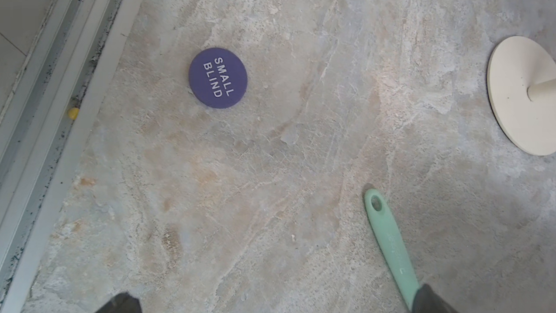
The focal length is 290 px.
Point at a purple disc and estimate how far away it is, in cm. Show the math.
Position in the image: (218, 71)
Opposite edges: (218, 47), (218, 108)
Span in pixels = 108 - 47 = 61 px
True span ≈ 4.7 cm
Depth = focal length × true span / span in pixels = 290 × 4.7 / 61 = 22.3 cm
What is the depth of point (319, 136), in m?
0.260
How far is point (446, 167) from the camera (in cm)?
30.0
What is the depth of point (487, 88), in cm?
33.8
